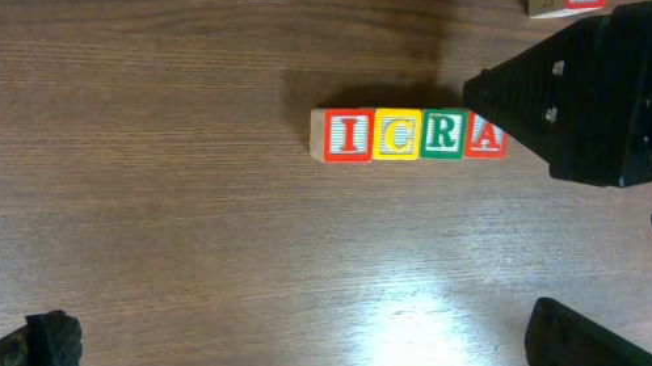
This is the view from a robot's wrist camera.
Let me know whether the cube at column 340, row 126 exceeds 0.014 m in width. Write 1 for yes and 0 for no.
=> 1
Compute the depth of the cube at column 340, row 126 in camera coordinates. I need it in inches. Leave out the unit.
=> 9.6
